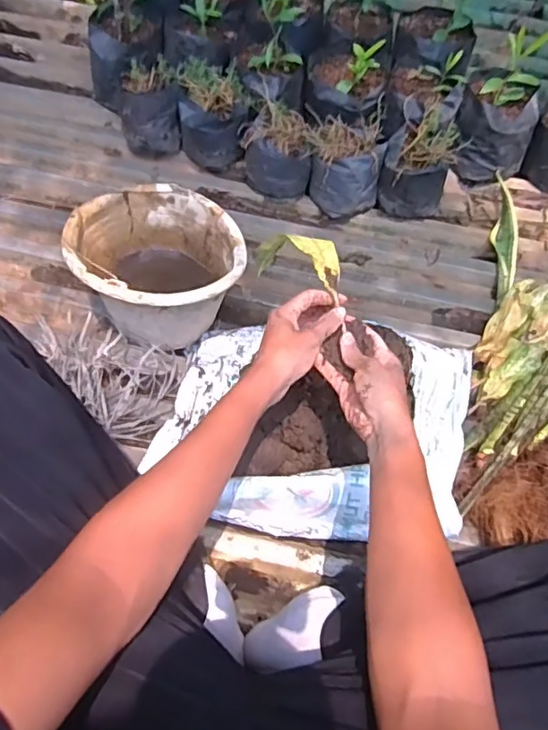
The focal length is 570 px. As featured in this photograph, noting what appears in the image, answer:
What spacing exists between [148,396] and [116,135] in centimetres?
62.8

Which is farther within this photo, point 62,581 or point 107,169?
point 107,169

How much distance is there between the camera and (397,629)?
0.420 metres

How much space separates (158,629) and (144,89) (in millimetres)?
952

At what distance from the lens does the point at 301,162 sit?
101.4 centimetres

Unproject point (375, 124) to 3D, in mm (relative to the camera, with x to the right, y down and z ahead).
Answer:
(184, -435, 1034)

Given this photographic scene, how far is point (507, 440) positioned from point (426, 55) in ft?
2.424

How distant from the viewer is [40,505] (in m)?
0.448

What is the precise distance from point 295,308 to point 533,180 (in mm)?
749

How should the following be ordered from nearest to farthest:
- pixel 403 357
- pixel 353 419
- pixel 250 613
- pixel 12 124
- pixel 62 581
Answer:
pixel 62 581
pixel 353 419
pixel 250 613
pixel 403 357
pixel 12 124

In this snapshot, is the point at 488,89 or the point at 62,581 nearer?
the point at 62,581

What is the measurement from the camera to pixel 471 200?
3.557ft

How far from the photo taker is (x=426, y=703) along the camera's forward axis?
1.235ft

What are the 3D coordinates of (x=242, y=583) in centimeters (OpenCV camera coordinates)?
(-4.3, 29.6, 76.2)

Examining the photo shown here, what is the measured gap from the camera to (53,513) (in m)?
0.451

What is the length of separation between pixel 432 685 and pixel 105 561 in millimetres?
244

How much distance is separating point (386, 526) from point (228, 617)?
249 millimetres

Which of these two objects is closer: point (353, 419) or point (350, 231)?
point (353, 419)

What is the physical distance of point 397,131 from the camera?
1.026 meters

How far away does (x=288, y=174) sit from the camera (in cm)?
103.8

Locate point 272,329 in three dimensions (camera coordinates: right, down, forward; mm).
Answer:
(-1, -37, 599)

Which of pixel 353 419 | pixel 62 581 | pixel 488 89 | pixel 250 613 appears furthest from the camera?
pixel 488 89

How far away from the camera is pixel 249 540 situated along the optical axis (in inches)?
29.92
